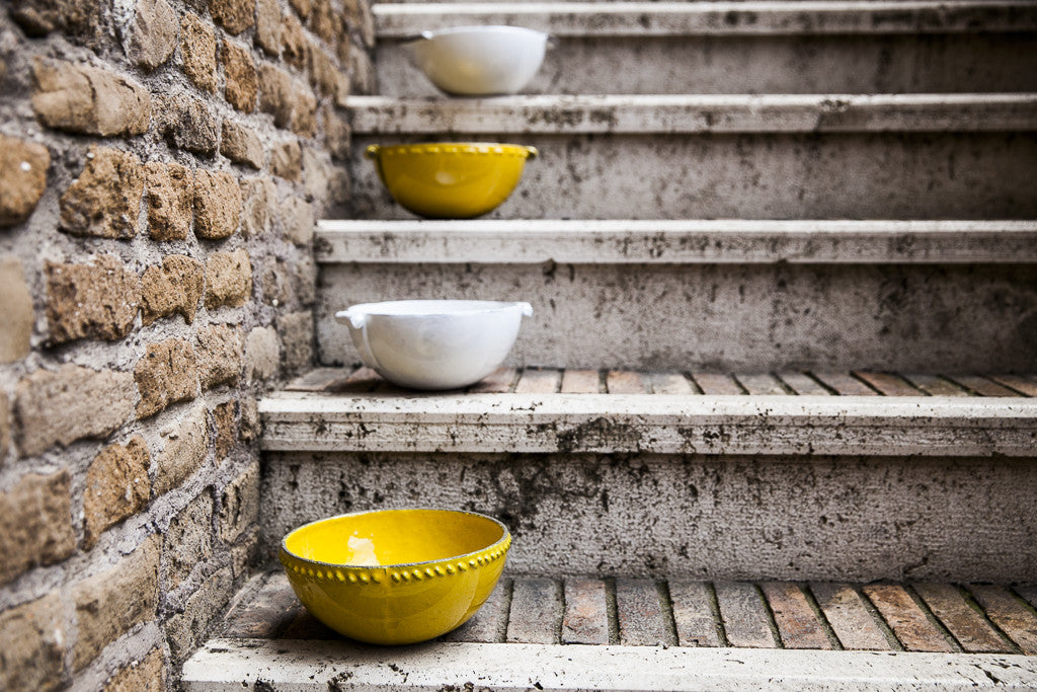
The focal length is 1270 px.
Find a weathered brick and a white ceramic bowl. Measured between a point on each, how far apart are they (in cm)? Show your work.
Weathered brick: at (115, 601), depth ≈ 112.6 cm
White ceramic bowl: at (434, 339), depth ≈ 144.4 cm
Gap across the image ≈ 35.1 cm
Depth gap = 144.4 - 112.6 = 31.8 cm
Distance = sqrt(gap across the image^2 + depth gap^2) = sqrt(35.1^2 + 31.8^2) = 47.4 cm
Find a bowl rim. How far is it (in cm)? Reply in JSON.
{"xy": [397, 565], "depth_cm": 119.8}
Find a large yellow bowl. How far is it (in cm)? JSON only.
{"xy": [396, 571], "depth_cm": 120.3}
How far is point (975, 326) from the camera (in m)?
1.633
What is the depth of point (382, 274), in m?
1.666
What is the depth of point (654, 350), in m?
1.667
